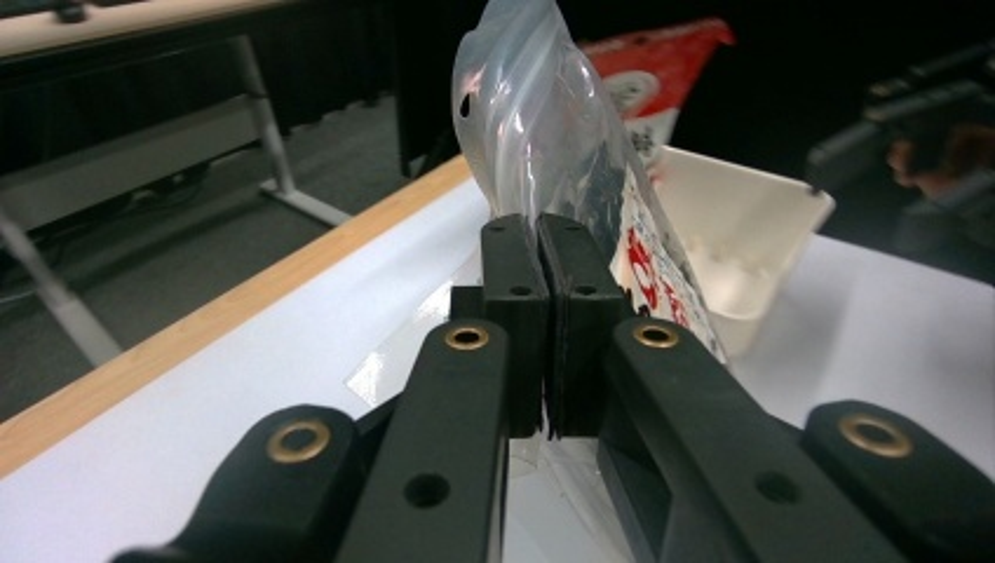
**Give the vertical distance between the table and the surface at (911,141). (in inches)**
6.9 in

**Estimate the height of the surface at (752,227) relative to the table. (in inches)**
1.8 in

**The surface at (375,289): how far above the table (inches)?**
0.0 in

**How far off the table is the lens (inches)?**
11.4 in

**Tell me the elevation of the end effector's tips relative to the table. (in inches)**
8.9 in

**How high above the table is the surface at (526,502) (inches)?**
0.8 in

